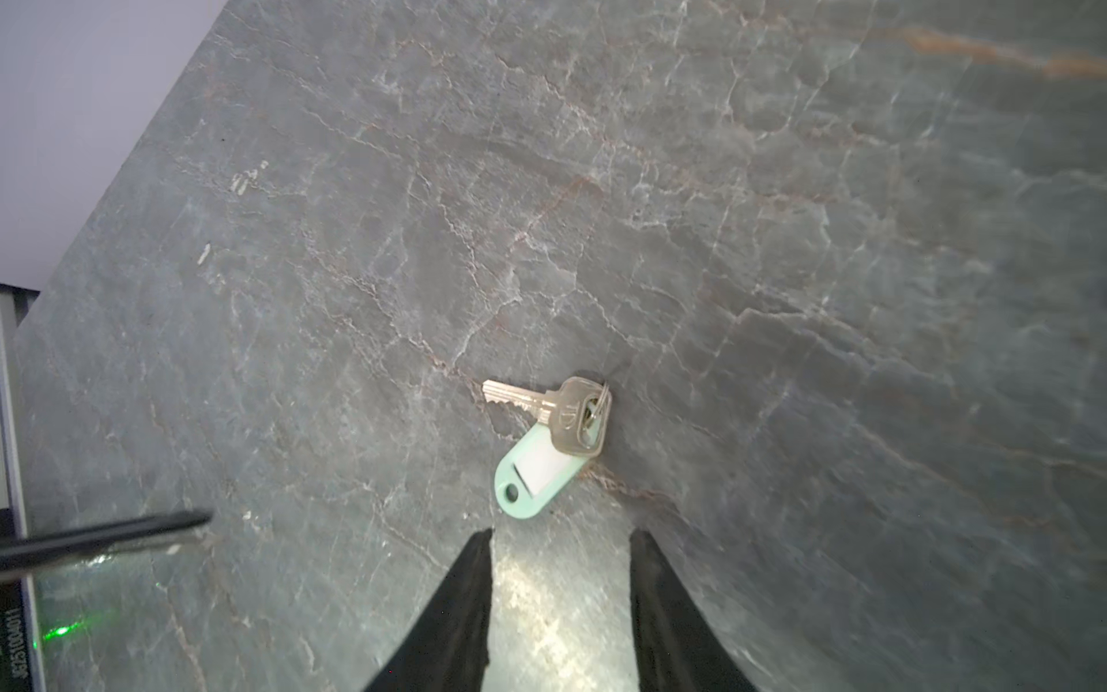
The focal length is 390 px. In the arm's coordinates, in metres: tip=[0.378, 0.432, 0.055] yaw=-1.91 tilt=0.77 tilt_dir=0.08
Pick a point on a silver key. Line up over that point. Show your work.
Silver key: pixel (541, 404)
Going straight down, the gripper lands at: (599, 518)
Error right in the image ~ -0.020 m
Error up in the image ~ 0.035 m
Image right, in the arm's axes = (cos(yaw), sin(yaw)) = (cos(-1.91), sin(-1.91)) = (-0.333, -0.943)
Image up, in the arm's axes = (-sin(yaw), cos(yaw)) = (0.943, -0.333)
Move = error right * image right + error up * image up = -0.020 * (-0.333, -0.943) + 0.035 * (0.943, -0.333) = (0.040, 0.007) m
Target = tip + move = (0.378, 0.432) + (0.040, 0.007) = (0.418, 0.439) m
Length of the move = sqrt(0.040**2 + 0.007**2) = 0.041 m
Lined up before the move (within 0.02 m)? 0.041 >= 0.02, so no
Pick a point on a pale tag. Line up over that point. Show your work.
Pale tag: pixel (535, 474)
Going straight down, the gripper lands at: (599, 518)
Error right in the image ~ -0.023 m
Error up in the image ~ 0.013 m
Image right, in the arm's axes = (cos(yaw), sin(yaw)) = (cos(-1.91), sin(-1.91)) = (-0.333, -0.943)
Image up, in the arm's axes = (-sin(yaw), cos(yaw)) = (0.943, -0.333)
Move = error right * image right + error up * image up = -0.023 * (-0.333, -0.943) + 0.013 * (0.943, -0.333) = (0.020, 0.017) m
Target = tip + move = (0.378, 0.432) + (0.020, 0.017) = (0.398, 0.449) m
Length of the move = sqrt(0.020**2 + 0.017**2) = 0.026 m
Lined up before the move (within 0.02 m)? 0.026 >= 0.02, so no
